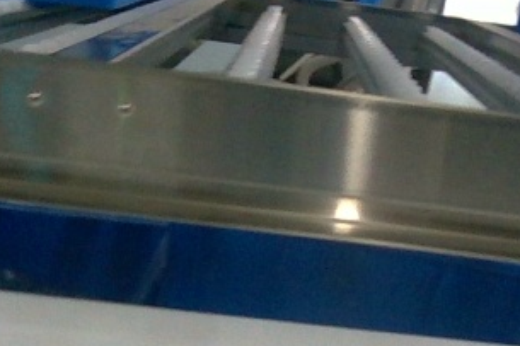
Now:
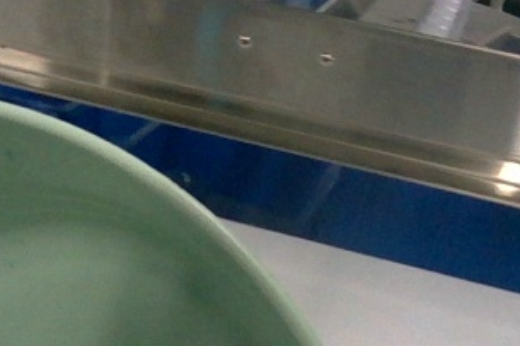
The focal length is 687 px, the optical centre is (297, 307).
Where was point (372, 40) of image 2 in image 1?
[180, 86]
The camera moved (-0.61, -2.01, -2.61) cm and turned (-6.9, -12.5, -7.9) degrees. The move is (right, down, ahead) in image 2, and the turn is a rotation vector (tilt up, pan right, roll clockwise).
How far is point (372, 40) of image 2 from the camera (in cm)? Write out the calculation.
Match in image 1: (180, 86)
Lens distortion: small
With the camera's turn undone = (180, 86) rotated by (6.9, 12.5, 7.9) degrees = (367, -11)
Disparity in y = -11 − 40 = -51 px
Pixels from centre = -11 − 307 = -318 px
Depth = (focal length × move down − pixels from centre × move ahead) ÷ disparity = (687 × (-2.01) − (-318) × (-2.61)) ÷ (-51) = (-1380.87 − 829.98) ÷ (-51) = -2210.85 ÷ (-51) = 43.4 cm
